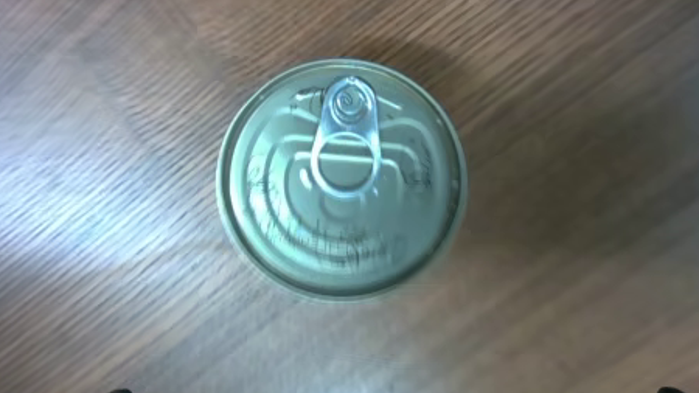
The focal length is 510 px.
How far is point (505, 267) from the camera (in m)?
0.202
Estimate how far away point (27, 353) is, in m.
0.192
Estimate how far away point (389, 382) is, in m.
0.211
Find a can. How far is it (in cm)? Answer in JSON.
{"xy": [342, 179], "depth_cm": 15.4}
